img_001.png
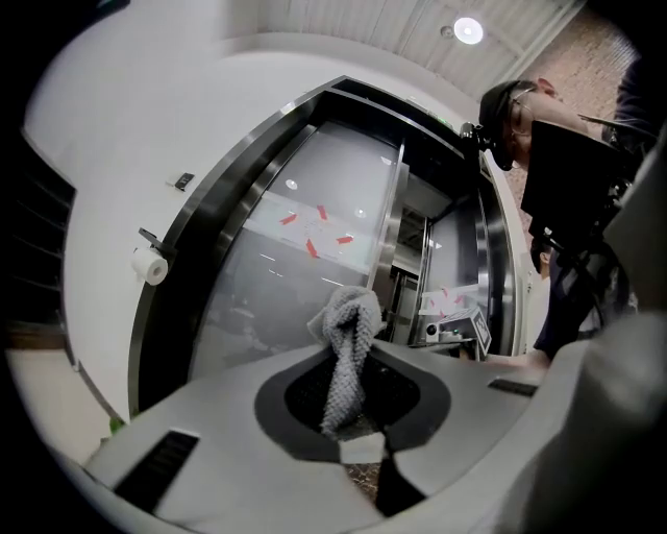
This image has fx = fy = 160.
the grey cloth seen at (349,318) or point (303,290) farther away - Point (303,290).
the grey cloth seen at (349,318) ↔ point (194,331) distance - 788 mm.
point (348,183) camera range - 811 mm.
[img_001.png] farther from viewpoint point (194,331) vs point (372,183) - Point (372,183).
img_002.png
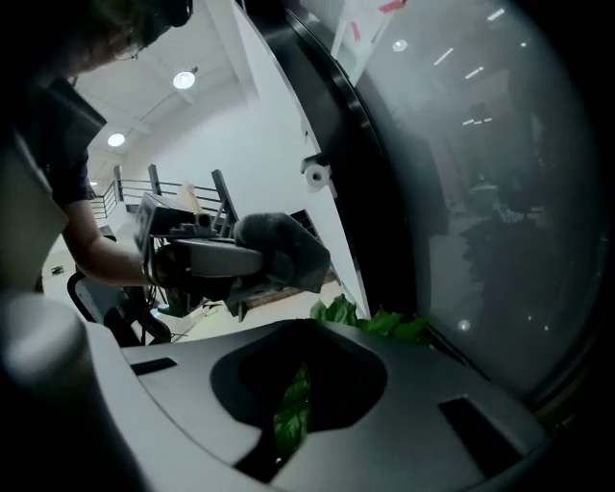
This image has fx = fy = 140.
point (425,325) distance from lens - 349 mm.
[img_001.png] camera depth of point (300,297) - 634 mm.
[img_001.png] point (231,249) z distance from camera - 634 mm.
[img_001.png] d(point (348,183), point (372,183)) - 146 mm.
